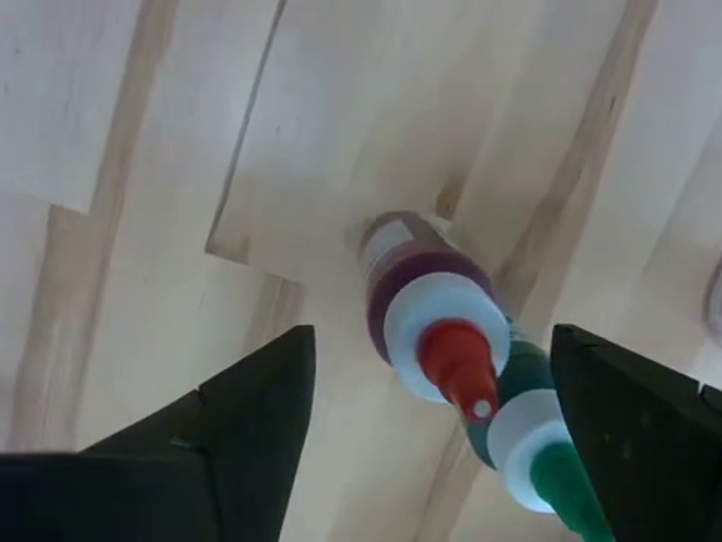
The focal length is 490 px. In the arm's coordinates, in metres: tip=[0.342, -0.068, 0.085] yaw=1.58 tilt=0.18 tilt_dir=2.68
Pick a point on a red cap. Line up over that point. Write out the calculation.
Red cap: at (455, 348)
Where the gripper would land: (444, 353)
Error right in the picture ≈ 0.000 m
Error up in the picture ≈ 0.005 m
Picture right, in the arm's axes = (cos(yaw), sin(yaw)) = (cos(1.58), sin(1.58)) = (-0.009, 1.000)
Picture up, in the arm's axes = (-sin(yaw), cos(yaw)) = (-1.000, -0.009)
Move = error right * picture right + error up * picture up = 0.000 * (-0.009, 1.000) + 0.005 * (-1.000, -0.009) = (-0.005, 0.000) m
Goal = tip + move = (0.342, -0.068) + (-0.005, 0.000) = (0.337, -0.068) m
Distance to move = sqrt((-0.005)^2 + 0.000^2) = 0.005 m
Already lined up (within 0.02 m)? 0.005 < 0.02, so yes
